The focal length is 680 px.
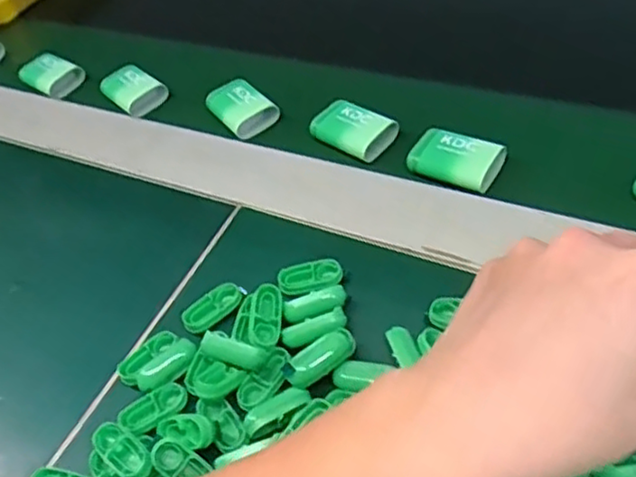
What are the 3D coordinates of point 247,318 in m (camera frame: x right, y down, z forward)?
(-0.036, 0.040, 0.341)

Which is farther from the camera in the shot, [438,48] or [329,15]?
[438,48]

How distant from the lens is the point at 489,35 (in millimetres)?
1313

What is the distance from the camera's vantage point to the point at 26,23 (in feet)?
2.236

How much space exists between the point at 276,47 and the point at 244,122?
72.3 cm

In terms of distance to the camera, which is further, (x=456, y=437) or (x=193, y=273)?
(x=193, y=273)

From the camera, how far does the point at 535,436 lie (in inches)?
8.05

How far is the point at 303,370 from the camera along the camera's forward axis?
311 millimetres

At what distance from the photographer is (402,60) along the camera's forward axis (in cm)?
130.3

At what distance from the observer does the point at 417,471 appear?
20.4 cm

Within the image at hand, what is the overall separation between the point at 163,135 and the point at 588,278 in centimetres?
34.3

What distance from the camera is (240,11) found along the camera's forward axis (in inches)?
41.06

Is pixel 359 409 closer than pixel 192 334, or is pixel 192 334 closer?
pixel 359 409

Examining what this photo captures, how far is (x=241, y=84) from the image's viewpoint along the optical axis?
1.583ft

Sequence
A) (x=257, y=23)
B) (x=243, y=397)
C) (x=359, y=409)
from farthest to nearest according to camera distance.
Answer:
(x=257, y=23) > (x=243, y=397) > (x=359, y=409)

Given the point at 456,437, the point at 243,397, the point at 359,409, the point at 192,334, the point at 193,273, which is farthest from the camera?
the point at 193,273

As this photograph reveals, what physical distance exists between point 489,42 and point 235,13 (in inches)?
21.39

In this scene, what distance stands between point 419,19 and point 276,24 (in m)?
0.312

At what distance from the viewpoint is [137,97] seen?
19.88 inches

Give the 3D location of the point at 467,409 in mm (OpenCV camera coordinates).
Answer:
(46, 53, 208)

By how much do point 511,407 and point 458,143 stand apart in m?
0.225

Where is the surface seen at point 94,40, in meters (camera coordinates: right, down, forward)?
(-0.268, -0.238, 0.811)

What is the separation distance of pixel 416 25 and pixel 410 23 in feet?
0.041
